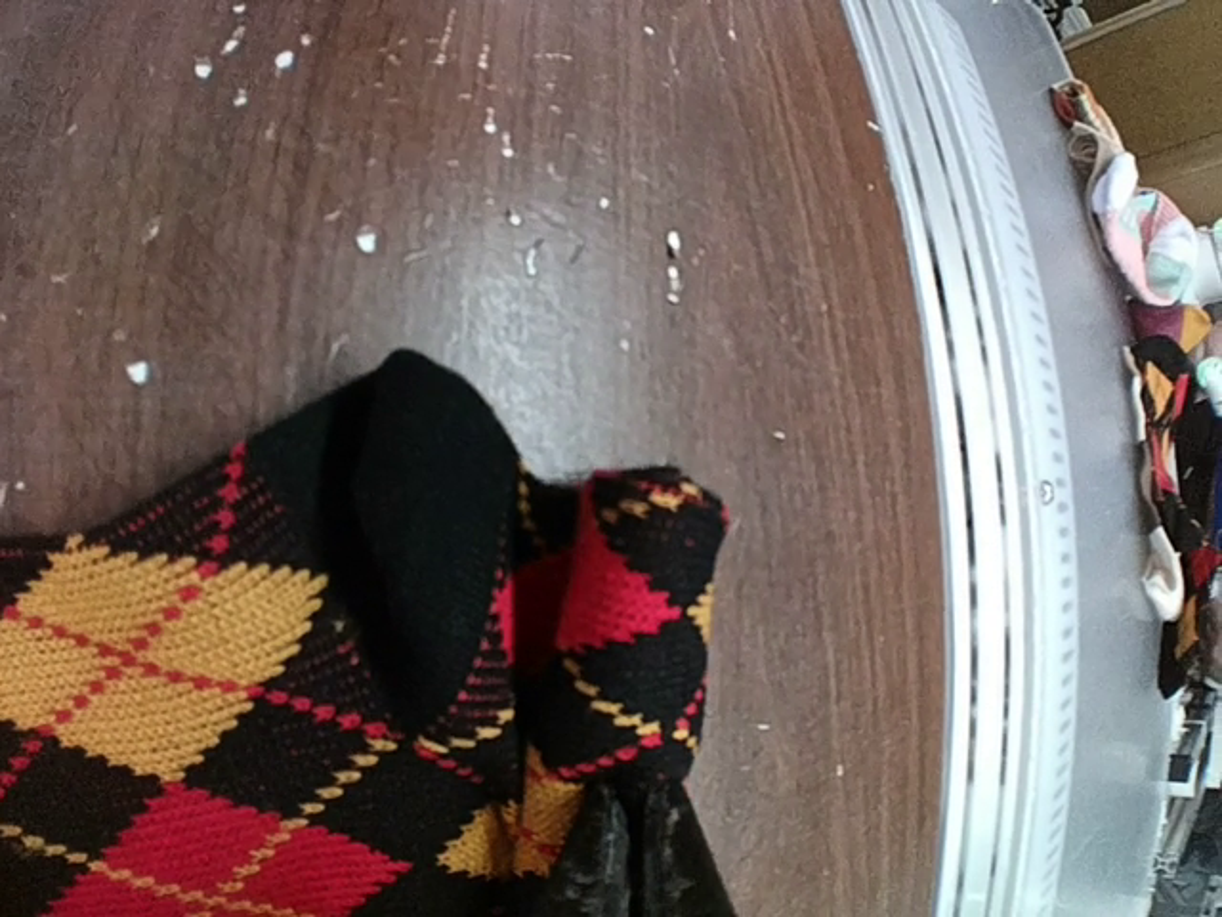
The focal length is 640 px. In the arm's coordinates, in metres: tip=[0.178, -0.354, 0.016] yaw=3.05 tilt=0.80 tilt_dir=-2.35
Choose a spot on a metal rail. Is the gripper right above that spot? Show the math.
Metal rail: at (993, 480)
Where the gripper would land: (588, 786)
Error right in the picture ≈ 0.166 m
Error up in the picture ≈ 0.071 m
Picture right, in the arm's axes = (cos(yaw), sin(yaw)) = (cos(3.05), sin(3.05)) = (-0.996, 0.091)
Picture up, in the arm's axes = (-sin(yaw), cos(yaw)) = (-0.091, -0.996)
Move = error right * picture right + error up * picture up = 0.166 * (-0.996, 0.091) + 0.071 * (-0.091, -0.996) = (-0.172, -0.056) m
Target = tip + move = (0.178, -0.354) + (-0.172, -0.056) = (0.006, -0.410) m
Distance to move = sqrt((-0.172)^2 + (-0.056)^2) = 0.181 m
Lined up (within 0.02 m)? 0.181 >= 0.02, so no
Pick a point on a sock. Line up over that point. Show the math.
Sock: at (289, 669)
Where the gripper would land: (588, 786)
Error right in the picture ≈ -0.050 m
Error up in the picture ≈ 0.024 m
Picture right, in the arm's axes = (cos(yaw), sin(yaw)) = (cos(3.05), sin(3.05)) = (-0.996, 0.091)
Picture up, in the arm's axes = (-sin(yaw), cos(yaw)) = (-0.091, -0.996)
Move = error right * picture right + error up * picture up = -0.050 * (-0.996, 0.091) + 0.024 * (-0.091, -0.996) = (0.048, -0.028) m
Target = tip + move = (0.178, -0.354) + (0.048, -0.028) = (0.226, -0.382) m
Distance to move = sqrt(0.048^2 + (-0.028)^2) = 0.056 m
Lined up before moving (within 0.02 m)? 0.056 >= 0.02, so no
